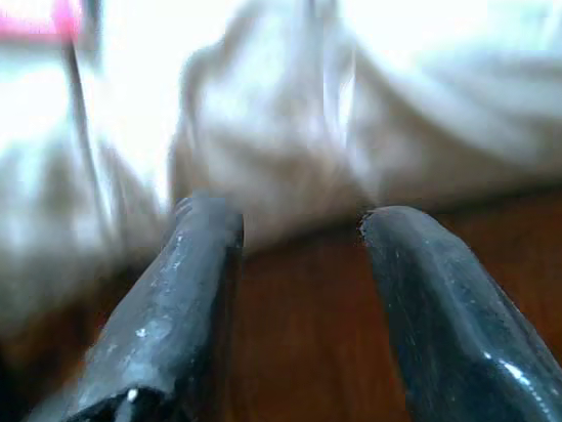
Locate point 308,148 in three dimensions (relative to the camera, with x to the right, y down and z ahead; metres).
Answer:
(0.016, -0.037, 0.240)

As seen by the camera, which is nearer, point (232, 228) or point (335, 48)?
point (232, 228)

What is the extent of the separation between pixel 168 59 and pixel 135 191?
0.076 meters

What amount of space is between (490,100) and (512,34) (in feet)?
0.128

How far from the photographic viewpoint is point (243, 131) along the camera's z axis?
224 millimetres

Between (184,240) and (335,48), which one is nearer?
(184,240)

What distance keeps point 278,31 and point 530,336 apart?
0.190 metres

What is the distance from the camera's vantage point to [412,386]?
0.075 metres

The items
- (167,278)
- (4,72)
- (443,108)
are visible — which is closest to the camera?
(167,278)

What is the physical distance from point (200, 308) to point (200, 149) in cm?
17.4

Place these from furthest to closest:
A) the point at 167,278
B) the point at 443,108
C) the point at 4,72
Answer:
1. the point at 443,108
2. the point at 4,72
3. the point at 167,278

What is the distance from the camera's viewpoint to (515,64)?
0.780 feet

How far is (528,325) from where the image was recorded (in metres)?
0.063

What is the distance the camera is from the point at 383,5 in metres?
0.218

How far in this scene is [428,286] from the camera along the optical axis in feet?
0.221

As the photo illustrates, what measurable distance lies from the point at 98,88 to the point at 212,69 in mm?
57

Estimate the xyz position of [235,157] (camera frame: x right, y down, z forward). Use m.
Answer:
(-0.026, -0.031, 0.233)

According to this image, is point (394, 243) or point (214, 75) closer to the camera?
point (394, 243)

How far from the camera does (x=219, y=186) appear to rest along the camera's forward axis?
245 mm

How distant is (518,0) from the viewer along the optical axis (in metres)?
0.227

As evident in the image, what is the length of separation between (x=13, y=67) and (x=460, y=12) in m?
0.236

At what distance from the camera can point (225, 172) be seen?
23.9 centimetres

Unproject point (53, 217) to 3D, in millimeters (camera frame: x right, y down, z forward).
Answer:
(-129, 4, 235)
